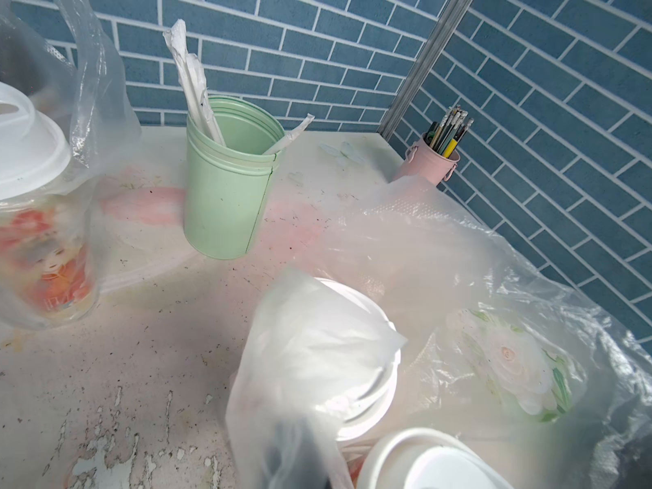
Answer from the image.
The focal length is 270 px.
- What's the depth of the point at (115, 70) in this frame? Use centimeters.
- 18.3 centimeters
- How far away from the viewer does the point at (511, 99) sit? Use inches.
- 27.2 inches
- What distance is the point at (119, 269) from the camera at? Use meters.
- 0.294 meters
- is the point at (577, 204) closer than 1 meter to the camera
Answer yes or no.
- yes
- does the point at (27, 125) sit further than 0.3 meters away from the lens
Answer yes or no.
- no
